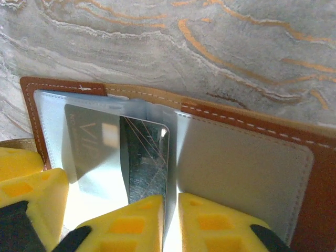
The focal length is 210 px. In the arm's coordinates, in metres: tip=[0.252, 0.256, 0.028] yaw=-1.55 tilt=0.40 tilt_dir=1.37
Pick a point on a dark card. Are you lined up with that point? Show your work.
Dark card: pixel (147, 157)
Spot straight below the gripper: (172, 202)
Gap right in the image ≈ -0.011 m
Gap up in the image ≈ 0.022 m
Image right, in the arm's axes = (cos(yaw), sin(yaw)) = (cos(-1.55), sin(-1.55)) = (0.021, -1.000)
Image up, in the arm's axes = (-sin(yaw), cos(yaw)) = (1.000, 0.021)
Move = gap right × image right + gap up × image up = -0.011 × (0.021, -1.000) + 0.022 × (1.000, 0.021) = (0.022, 0.011) m
Target = tip + move = (0.252, 0.256) + (0.022, 0.011) = (0.274, 0.267) m
Distance to move = √(0.022² + 0.011²) = 0.025 m
Lined up (within 0.02 m)? 0.025 ≥ 0.02, so no
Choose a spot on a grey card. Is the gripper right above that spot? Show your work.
Grey card: pixel (87, 147)
Spot straight below the gripper: (172, 202)
Gap right in the image ≈ -0.044 m
Gap up in the image ≈ 0.022 m
Image right, in the arm's axes = (cos(yaw), sin(yaw)) = (cos(-1.55), sin(-1.55)) = (0.021, -1.000)
Image up, in the arm's axes = (-sin(yaw), cos(yaw)) = (1.000, 0.021)
Move = gap right × image right + gap up × image up = -0.044 × (0.021, -1.000) + 0.022 × (1.000, 0.021) = (0.021, 0.044) m
Target = tip + move = (0.252, 0.256) + (0.021, 0.044) = (0.273, 0.300) m
Distance to move = √(0.021² + 0.044²) = 0.049 m
Lined up (within 0.02 m)? 0.049 ≥ 0.02, so no
